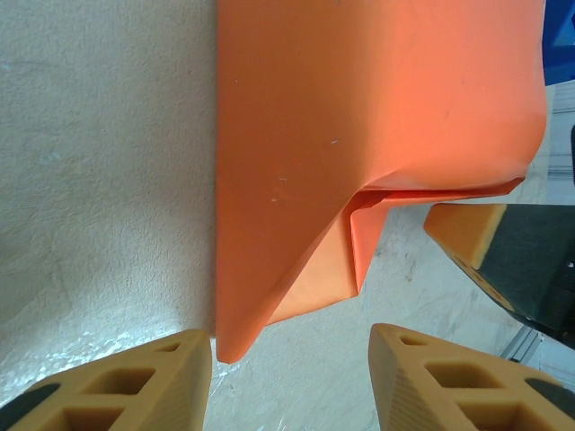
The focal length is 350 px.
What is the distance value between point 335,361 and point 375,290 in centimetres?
5.2

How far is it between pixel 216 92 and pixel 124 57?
0.112ft

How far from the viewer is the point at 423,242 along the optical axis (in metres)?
0.269

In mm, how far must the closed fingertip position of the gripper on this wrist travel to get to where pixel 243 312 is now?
26

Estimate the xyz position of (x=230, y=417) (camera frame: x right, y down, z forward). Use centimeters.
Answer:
(-2.3, 9.0, 15.3)

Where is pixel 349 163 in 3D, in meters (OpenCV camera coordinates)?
(0.015, -0.011, 0.080)

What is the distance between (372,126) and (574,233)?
14.8 centimetres

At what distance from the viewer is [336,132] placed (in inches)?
3.19

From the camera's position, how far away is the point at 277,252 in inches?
4.01

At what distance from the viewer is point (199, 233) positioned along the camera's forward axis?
0.134 m

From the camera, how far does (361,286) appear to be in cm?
21.5

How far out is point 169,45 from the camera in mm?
118

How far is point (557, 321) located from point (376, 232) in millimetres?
97

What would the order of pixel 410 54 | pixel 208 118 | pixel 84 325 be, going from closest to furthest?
pixel 410 54, pixel 84 325, pixel 208 118

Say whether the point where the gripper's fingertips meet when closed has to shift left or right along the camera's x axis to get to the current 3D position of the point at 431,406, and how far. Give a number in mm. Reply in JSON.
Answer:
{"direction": "right", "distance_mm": 23}

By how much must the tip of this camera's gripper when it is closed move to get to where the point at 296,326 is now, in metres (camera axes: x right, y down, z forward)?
(0.006, 0.023, 0.084)

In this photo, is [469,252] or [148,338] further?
[469,252]

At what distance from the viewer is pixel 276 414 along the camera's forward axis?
0.567 ft

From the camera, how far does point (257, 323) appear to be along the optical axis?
114 mm

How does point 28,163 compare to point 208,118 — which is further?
point 208,118

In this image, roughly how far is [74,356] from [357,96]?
11.1 cm

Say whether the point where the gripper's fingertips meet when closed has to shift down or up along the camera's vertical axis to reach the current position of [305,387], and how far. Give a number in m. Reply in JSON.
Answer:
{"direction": "down", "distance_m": 0.060}

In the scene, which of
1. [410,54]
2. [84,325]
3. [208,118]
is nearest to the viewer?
[410,54]

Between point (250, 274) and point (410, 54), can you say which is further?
point (250, 274)

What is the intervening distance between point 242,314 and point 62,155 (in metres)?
0.073

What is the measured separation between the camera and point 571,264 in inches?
6.46

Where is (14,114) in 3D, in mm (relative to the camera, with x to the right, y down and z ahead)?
(-71, -26, 92)
